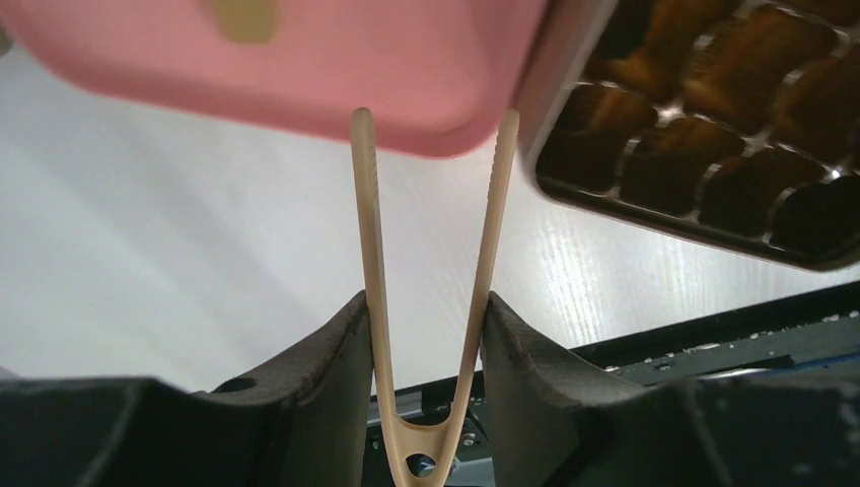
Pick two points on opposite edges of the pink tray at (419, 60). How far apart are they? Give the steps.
Real size: about 20.6 cm
Edge pixels: (66, 78), (517, 78)
Apparent size = 517 - 66 = 451 px
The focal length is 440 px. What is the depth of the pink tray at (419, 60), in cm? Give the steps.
Depth = focal length * real size / apparent size = 440 * 20.6 / 451 = 20.1 cm
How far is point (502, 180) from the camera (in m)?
0.118
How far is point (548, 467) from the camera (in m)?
0.061
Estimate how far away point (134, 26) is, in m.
0.193
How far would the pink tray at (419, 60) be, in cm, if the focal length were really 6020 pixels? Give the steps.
Depth = focal length * real size / apparent size = 6020 * 20.6 / 451 = 275.0 cm
